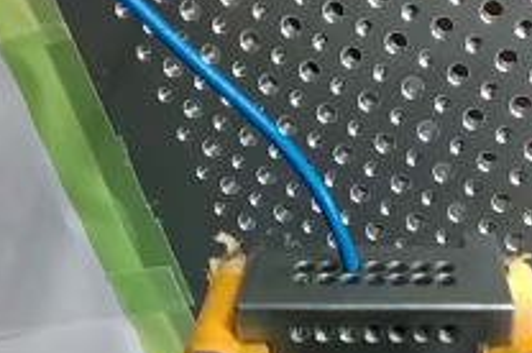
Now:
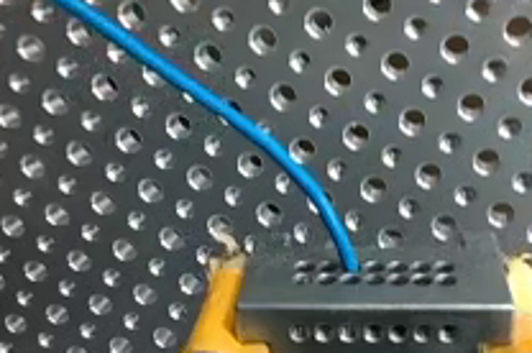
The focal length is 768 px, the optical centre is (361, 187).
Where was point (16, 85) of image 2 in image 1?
[256, 13]
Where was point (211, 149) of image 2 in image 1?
[423, 62]
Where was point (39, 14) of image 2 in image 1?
out of view
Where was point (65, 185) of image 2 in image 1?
[293, 99]
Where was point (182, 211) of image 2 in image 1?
[395, 118]
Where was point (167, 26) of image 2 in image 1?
out of view
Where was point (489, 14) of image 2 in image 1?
out of view
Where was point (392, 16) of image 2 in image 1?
out of view
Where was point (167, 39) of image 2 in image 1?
out of view
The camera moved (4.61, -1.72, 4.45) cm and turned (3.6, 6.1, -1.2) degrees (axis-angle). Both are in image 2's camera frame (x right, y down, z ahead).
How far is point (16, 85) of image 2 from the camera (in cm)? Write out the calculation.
In image 1: (256, 13)
Lens distortion: small
Corrected for the turn = (256, 13) rotated by (-3.6, -6.1, 1.2) degrees = (176, 57)
Disparity in x = 176 - 16 = 160 px
Pixels from centre = 176 - 361 = -185 px
Depth = (focal length * move right - pixels from centre * move ahead) / disparity = (768 * 4.61 - (-185) * 4.45) / 160 = (3540.48 - (-823.25)) / 160 = 4363.73 / 160 = 27.3 cm
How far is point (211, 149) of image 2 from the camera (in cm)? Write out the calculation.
In image 1: (423, 62)
Lens distortion: small
Corrected for the turn = (423, 62) rotated by (-3.6, -6.1, 1.2) degrees = (343, 112)
Disparity in x = 343 - 211 = 132 px
Pixels from centre = 343 - 361 = -18 px
Depth = (focal length * move right - pixels from centre * move ahead) / disparity = (768 * 4.61 - (-18) * 4.45) / 132 = (3540.48 - (-80.1)) / 132 = 3620.58 / 132 = 27.4 cm
